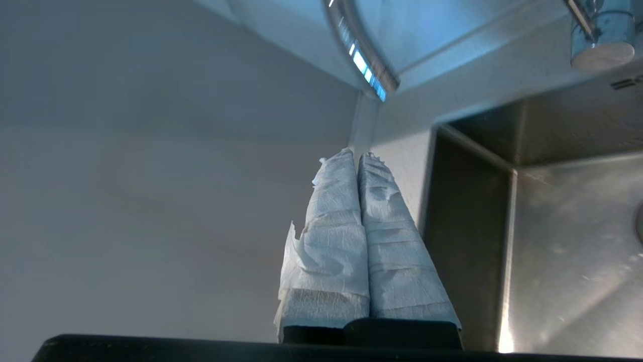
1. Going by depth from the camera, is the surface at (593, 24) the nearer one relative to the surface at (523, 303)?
yes
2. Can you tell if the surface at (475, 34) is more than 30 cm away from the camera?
yes
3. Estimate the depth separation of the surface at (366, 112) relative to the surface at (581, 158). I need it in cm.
18.4
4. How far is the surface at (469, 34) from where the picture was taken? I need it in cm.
47.9
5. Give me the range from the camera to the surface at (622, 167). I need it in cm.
47.6
